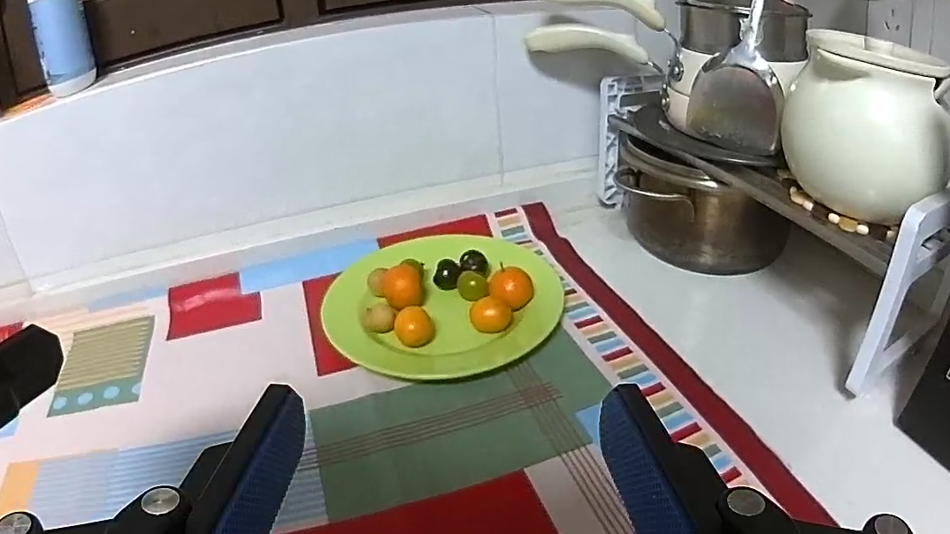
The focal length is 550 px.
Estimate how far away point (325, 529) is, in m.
0.310
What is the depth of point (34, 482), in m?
0.324
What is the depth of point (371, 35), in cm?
52.3
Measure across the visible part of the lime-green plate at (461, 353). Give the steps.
Actual span ≈ 22.0 cm
Edge pixels: (321, 308), (563, 308)
Span in the image = 563 - 321 = 242 px
